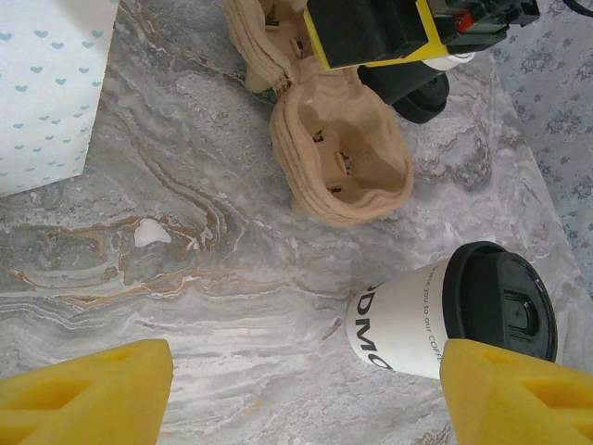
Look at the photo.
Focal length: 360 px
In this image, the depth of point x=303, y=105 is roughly 26 cm.
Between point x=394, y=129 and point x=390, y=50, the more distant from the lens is point x=394, y=129.
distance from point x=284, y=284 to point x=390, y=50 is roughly 17 cm
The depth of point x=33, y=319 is 18 cm.
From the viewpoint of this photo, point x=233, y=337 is 24 cm away.
